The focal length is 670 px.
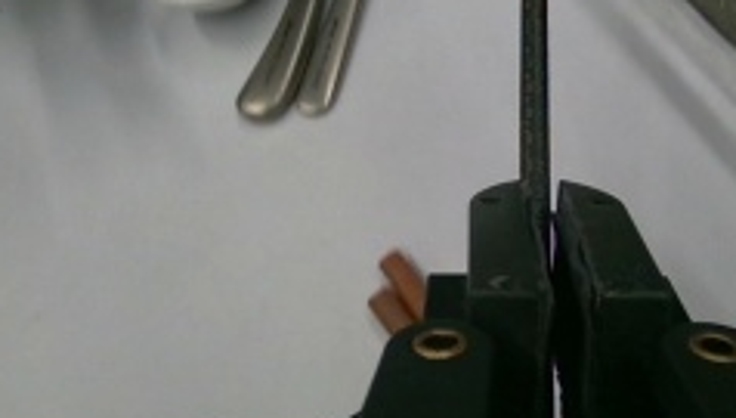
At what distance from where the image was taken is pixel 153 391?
0.195 m

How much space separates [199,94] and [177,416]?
0.109m

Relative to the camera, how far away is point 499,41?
223mm

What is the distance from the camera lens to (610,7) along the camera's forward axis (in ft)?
0.714

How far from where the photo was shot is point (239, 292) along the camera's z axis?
20.3cm

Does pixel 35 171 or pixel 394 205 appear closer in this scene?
pixel 394 205

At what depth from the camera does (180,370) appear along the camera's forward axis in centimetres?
19.6

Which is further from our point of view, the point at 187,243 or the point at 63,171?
the point at 63,171

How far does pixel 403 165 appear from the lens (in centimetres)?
20.9

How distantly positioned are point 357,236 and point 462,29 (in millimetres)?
84

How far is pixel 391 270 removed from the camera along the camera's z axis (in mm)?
187

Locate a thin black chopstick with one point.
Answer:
(536, 1)

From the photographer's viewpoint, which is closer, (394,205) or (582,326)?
(582,326)

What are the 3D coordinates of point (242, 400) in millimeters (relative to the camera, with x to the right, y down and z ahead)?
(-32, 51, 187)

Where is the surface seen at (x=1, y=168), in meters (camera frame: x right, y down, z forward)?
(-0.123, -0.014, 0.249)

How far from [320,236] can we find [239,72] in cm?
7.5

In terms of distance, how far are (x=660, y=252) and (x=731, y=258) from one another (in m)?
0.019

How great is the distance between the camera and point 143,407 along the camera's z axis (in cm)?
19.4
